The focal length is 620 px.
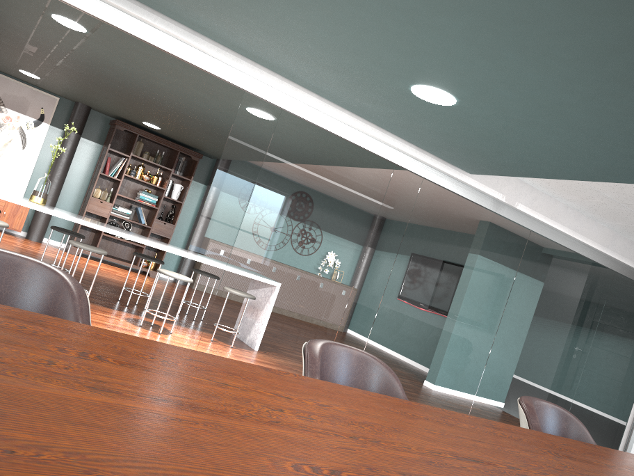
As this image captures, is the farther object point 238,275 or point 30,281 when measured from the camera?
point 238,275

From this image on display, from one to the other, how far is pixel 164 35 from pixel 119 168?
560 centimetres

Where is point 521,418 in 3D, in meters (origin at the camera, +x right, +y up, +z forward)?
(0.84, -0.74, 2.53)

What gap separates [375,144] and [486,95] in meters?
1.46

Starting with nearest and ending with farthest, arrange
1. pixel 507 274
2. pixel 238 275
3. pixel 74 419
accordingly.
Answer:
pixel 74 419, pixel 238 275, pixel 507 274

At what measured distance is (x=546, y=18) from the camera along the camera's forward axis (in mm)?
2081

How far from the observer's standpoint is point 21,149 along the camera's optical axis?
8537 millimetres

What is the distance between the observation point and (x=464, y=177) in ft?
15.5

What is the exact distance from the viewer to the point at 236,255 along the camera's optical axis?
13.1ft

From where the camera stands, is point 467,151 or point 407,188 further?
point 407,188

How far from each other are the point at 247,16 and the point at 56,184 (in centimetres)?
647

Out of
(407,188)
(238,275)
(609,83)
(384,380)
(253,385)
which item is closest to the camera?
(253,385)

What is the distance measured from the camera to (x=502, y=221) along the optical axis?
510cm

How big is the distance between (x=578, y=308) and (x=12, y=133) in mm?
7443

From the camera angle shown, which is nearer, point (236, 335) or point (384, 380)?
point (384, 380)

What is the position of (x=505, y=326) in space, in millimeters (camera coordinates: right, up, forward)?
(1615, -761, 5285)

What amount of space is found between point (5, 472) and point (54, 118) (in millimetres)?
9008

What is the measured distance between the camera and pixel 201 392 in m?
1.12

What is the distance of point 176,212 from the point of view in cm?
934

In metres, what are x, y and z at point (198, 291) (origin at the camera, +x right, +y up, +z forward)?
(-0.75, -0.34, 3.92)

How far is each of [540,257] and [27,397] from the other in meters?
5.13

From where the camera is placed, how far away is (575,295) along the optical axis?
567 cm

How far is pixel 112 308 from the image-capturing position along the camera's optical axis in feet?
18.4
